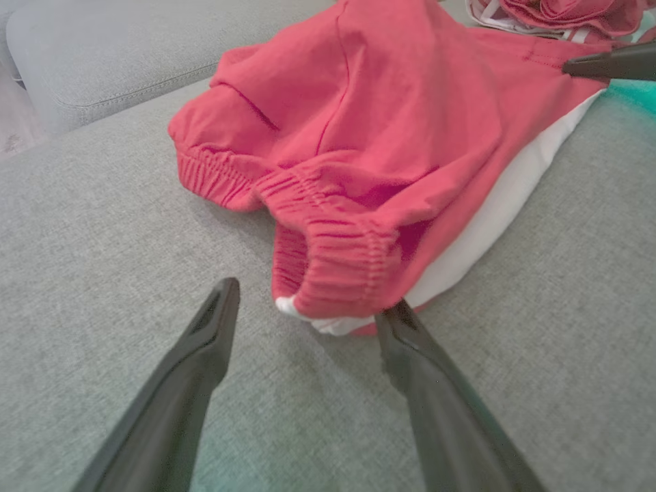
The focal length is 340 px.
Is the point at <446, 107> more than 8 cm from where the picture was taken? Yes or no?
Yes

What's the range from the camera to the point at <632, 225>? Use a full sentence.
The estimated depth of the point at <632, 225> from the camera is 15.5 cm.

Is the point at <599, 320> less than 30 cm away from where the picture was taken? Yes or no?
Yes

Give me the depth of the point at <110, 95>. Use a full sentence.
In camera coordinates, the point at <110, 95> has a depth of 41.1 cm.

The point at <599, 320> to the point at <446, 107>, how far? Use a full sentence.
Taking depth into account, the point at <599, 320> and the point at <446, 107> are 9.6 cm apart.

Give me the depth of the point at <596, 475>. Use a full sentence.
The estimated depth of the point at <596, 475> from the camera is 9.3 cm.

